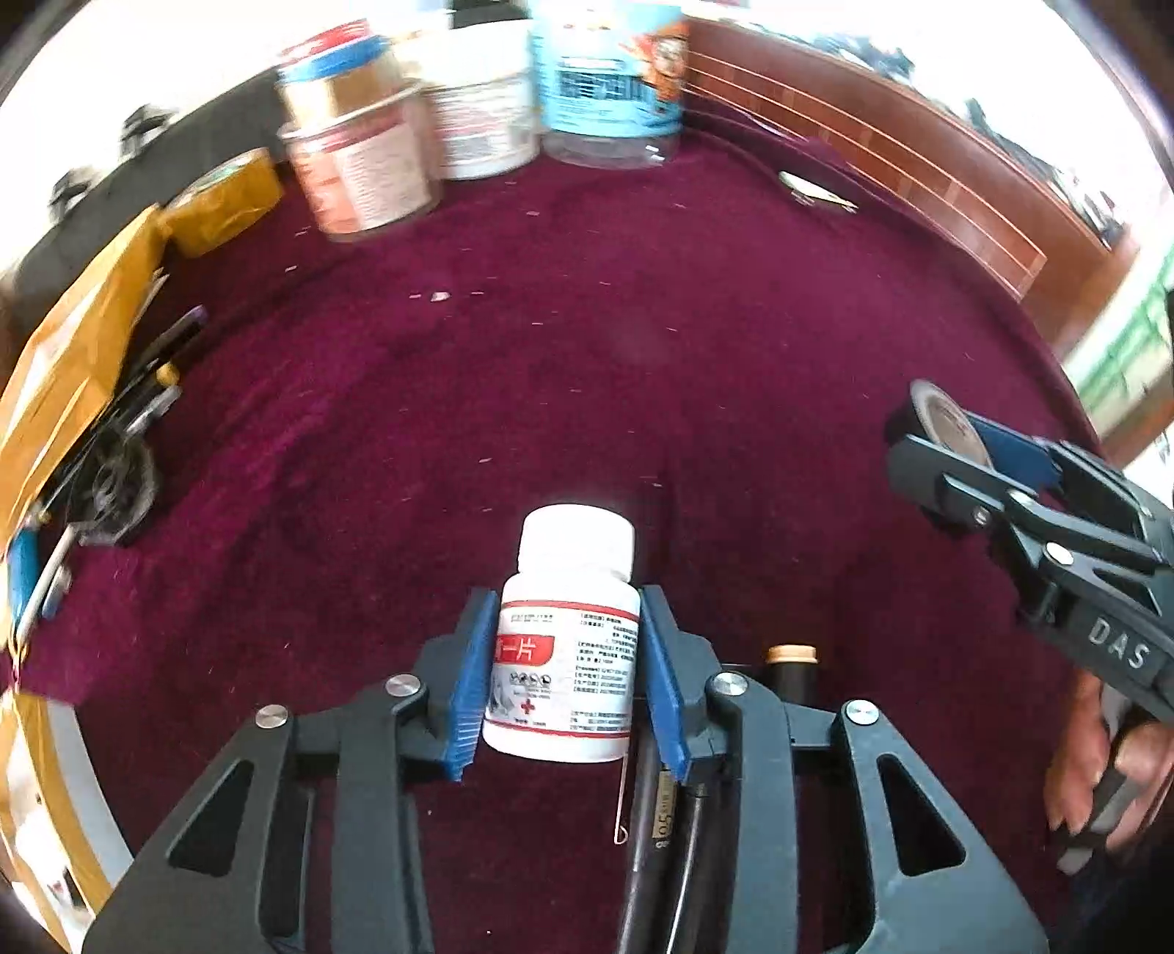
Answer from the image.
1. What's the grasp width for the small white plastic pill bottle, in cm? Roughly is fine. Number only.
3
